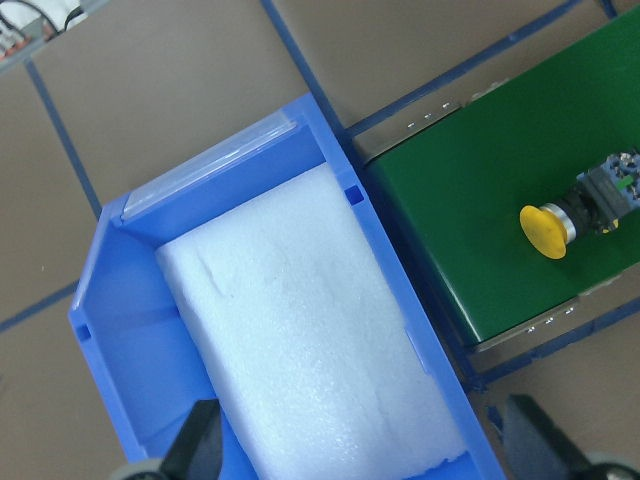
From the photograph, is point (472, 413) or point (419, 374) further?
point (419, 374)

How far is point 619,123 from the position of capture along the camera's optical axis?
0.319 m

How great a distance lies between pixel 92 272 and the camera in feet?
1.035

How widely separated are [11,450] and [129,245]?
0.259m

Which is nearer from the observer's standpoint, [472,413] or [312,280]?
[472,413]

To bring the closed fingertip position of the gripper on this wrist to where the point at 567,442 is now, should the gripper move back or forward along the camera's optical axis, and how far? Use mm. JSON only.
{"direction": "back", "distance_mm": 45}

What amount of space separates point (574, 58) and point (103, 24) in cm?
42.7

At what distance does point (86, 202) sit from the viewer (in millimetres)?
448

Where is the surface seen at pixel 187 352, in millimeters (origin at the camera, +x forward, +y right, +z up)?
(382, -113, -93)

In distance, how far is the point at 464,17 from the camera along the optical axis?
40.9 cm

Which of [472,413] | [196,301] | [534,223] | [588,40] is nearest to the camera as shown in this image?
[472,413]

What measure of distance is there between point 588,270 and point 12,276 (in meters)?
0.507

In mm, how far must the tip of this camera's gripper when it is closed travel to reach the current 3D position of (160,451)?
197

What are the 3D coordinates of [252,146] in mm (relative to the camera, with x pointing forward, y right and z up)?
(361, -56, 73)

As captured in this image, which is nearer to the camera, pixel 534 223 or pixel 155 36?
pixel 534 223

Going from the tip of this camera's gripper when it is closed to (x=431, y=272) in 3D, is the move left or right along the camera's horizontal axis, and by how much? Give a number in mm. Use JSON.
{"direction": "right", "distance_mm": 65}

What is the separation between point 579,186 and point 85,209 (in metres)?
0.423

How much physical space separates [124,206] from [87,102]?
15.5 cm

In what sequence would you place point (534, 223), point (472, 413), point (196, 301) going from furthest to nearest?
1. point (196, 301)
2. point (534, 223)
3. point (472, 413)

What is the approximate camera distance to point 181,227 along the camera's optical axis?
398 mm

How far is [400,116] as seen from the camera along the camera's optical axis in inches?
16.18

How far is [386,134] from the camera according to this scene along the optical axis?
0.411 meters

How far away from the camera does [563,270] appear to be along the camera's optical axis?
31.8 centimetres

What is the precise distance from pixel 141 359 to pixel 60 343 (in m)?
0.176

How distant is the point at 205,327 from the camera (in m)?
0.393

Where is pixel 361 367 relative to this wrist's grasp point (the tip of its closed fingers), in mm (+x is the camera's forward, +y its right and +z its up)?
(211, 18, -45)

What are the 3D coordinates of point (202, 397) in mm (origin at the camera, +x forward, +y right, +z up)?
(371, -98, -127)
